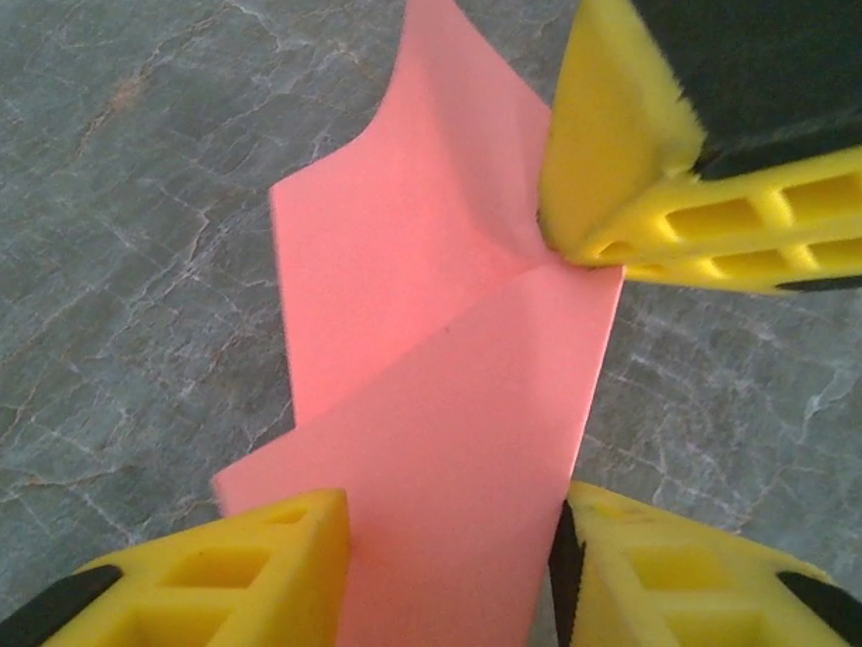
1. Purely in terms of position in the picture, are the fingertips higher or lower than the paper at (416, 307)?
lower
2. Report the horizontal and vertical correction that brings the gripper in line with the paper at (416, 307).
left by 0.8cm and up by 0.2cm
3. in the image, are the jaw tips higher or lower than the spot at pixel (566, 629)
higher
